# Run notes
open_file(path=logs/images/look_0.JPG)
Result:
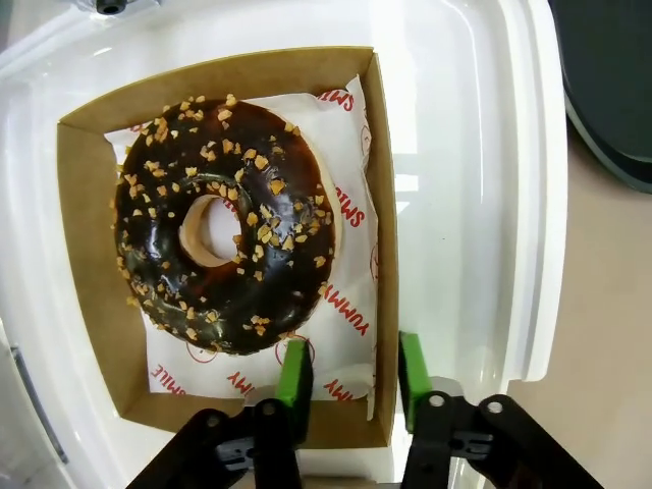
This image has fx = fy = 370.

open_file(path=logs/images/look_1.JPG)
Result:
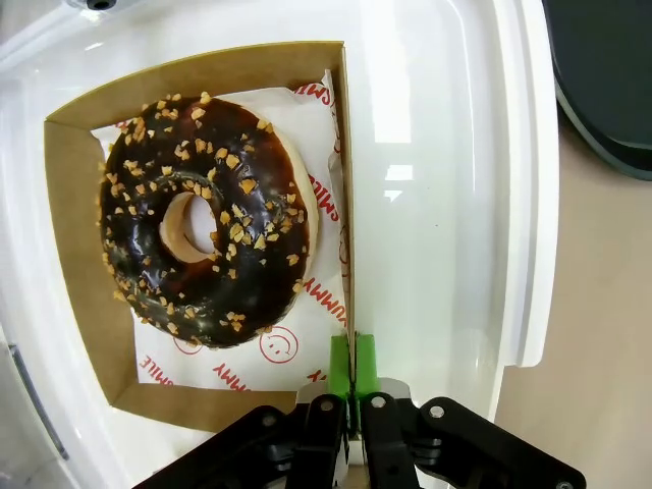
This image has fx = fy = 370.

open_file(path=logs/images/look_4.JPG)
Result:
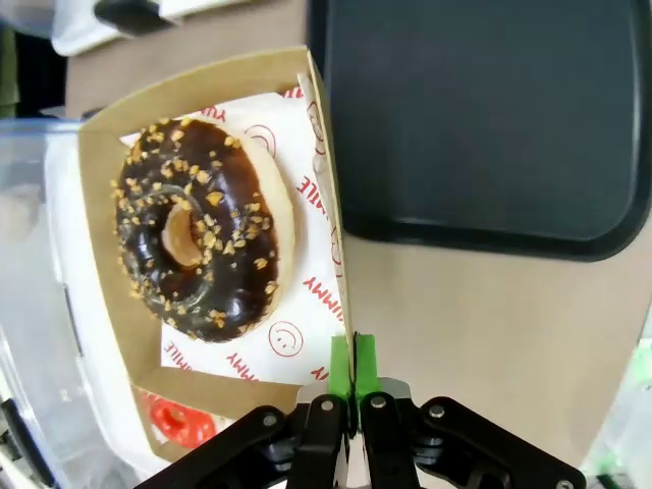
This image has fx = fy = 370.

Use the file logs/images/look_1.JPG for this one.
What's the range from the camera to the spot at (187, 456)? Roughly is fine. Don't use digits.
eight centimetres
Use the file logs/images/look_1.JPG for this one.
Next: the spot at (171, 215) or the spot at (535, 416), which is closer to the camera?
the spot at (171, 215)
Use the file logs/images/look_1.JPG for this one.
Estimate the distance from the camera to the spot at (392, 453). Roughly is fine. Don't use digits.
eight centimetres
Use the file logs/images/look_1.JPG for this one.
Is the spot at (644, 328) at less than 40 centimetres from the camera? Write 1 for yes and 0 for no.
1
